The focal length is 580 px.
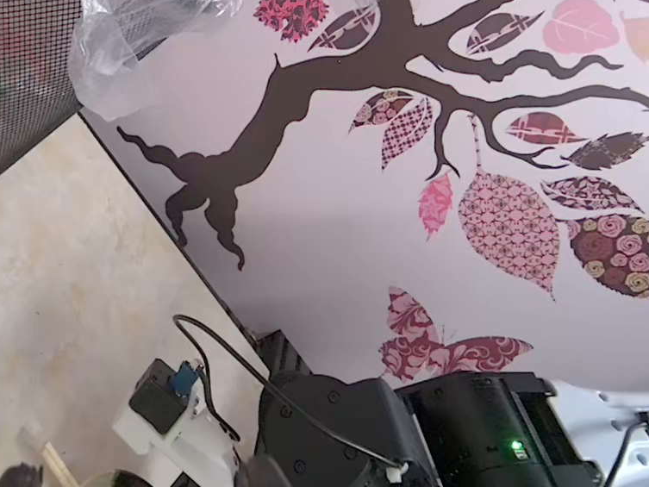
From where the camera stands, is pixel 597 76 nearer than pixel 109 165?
No

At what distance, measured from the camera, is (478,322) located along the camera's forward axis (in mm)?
856

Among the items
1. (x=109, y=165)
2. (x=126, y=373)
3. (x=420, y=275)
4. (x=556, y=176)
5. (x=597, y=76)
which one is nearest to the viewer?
(x=126, y=373)

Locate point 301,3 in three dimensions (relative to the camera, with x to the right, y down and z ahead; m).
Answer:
(-0.028, -0.266, 0.690)

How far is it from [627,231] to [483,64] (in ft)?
0.79

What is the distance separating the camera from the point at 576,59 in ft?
2.35

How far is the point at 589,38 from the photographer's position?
2.321 feet

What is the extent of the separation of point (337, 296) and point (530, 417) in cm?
46.3

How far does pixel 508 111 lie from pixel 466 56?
76 millimetres

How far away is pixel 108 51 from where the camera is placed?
1.127 ft

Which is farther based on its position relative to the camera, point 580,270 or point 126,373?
point 580,270

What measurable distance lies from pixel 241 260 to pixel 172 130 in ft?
0.66

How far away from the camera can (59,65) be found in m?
0.35

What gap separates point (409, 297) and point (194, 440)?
50.1 cm

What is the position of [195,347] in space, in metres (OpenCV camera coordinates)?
(-0.147, 0.111, 0.659)

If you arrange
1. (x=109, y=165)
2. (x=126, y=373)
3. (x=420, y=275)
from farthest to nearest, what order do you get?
(x=420, y=275), (x=109, y=165), (x=126, y=373)

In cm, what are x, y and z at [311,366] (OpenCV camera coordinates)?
(-2.9, 16.5, 90.3)

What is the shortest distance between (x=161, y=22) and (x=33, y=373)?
281 mm

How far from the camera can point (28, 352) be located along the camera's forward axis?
438mm

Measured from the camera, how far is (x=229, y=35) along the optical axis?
706 mm

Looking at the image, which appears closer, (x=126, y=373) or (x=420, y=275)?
(x=126, y=373)

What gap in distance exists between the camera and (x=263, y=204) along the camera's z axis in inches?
31.53

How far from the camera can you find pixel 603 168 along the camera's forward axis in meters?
0.77
